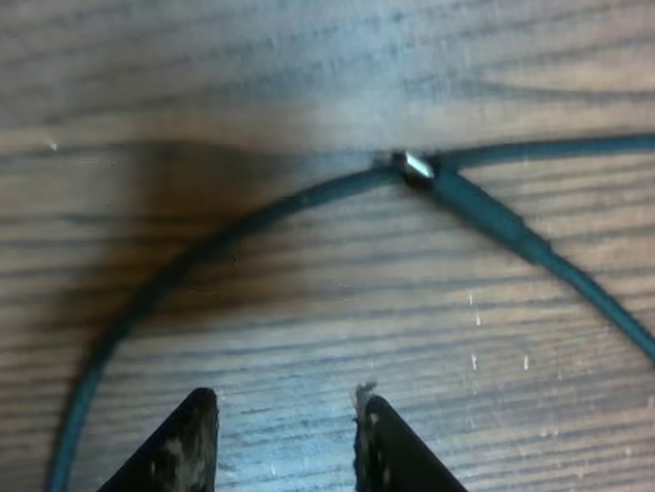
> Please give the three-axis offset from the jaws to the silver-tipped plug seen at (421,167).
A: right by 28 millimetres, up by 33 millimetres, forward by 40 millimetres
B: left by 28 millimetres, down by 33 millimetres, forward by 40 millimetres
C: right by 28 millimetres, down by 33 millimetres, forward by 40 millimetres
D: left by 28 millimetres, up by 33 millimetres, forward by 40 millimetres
A
